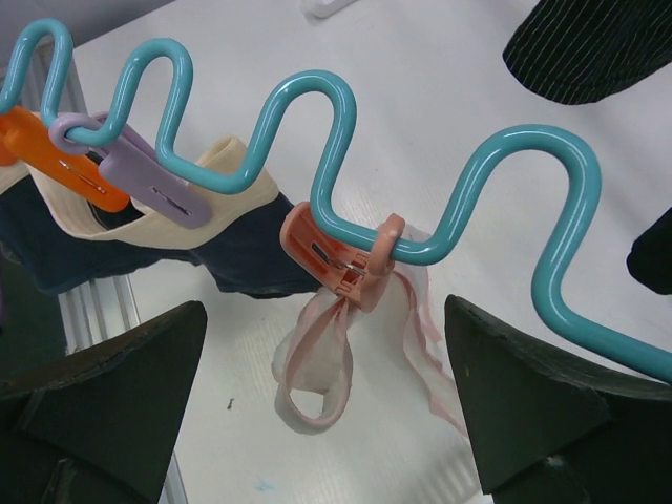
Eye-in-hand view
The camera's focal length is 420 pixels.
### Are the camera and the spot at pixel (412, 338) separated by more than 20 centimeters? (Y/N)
Y

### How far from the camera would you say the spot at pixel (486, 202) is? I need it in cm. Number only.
44.8

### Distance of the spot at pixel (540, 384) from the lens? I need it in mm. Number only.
78

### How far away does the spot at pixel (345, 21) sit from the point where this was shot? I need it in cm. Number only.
54.5

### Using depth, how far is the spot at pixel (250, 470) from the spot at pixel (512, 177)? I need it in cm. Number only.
40.8

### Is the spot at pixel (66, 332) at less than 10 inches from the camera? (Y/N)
N

